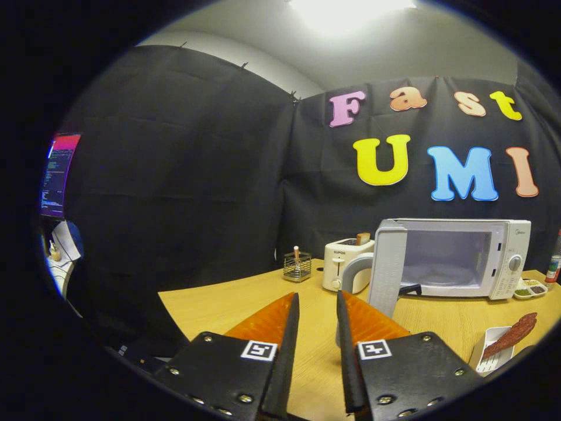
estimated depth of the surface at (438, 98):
61 cm
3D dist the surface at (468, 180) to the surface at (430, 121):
41 cm
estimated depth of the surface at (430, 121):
66 cm
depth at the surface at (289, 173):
120 cm
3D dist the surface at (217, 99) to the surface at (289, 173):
72 cm
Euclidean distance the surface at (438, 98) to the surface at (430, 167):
55 cm
